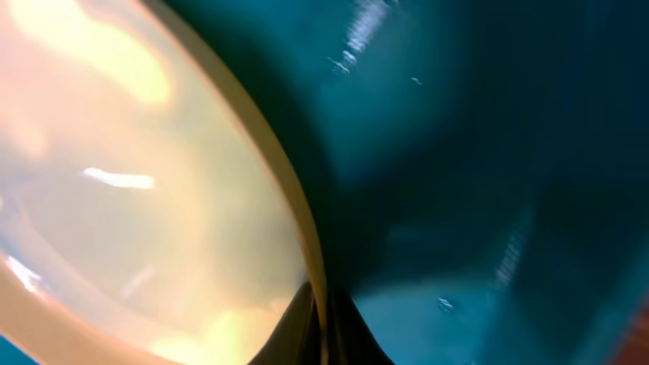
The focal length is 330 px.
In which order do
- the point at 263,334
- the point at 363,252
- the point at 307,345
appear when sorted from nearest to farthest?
the point at 307,345 → the point at 363,252 → the point at 263,334

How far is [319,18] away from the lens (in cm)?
6.7

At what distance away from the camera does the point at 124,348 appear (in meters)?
0.146

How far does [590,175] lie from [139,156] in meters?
0.117

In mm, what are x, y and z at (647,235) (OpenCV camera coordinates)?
(67, 11, 67)

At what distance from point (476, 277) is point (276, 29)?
0.077 m

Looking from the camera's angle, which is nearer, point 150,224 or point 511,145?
point 511,145

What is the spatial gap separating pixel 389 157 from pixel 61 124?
105mm

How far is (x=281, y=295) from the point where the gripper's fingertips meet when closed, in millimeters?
14

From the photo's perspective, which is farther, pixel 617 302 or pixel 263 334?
pixel 263 334

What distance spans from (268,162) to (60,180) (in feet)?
0.290

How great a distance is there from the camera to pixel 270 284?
10.1 centimetres

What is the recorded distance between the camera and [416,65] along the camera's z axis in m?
0.067

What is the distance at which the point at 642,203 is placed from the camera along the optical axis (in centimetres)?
6.4

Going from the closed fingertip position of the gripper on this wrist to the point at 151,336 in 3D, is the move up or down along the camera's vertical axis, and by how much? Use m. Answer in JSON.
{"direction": "down", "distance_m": 0.031}

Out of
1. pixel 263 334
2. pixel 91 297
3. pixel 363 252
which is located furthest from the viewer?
pixel 91 297

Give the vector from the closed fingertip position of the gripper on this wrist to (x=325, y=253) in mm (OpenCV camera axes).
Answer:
(1, -14, 0)

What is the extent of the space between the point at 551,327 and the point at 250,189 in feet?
0.282

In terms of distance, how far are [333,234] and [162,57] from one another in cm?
6.4

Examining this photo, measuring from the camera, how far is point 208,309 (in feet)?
0.387

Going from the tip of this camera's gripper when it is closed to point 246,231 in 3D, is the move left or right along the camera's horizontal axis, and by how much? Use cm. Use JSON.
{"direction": "left", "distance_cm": 2.2}

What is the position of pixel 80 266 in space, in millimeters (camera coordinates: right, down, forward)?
(-100, 35, 135)

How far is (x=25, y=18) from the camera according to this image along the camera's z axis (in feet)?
0.292

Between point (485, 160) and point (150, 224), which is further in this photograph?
point (150, 224)

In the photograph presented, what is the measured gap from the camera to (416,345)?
0.101 meters

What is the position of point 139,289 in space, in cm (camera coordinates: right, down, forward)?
(-7.2, 4.3, 12.9)

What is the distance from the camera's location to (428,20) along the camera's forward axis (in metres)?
0.062
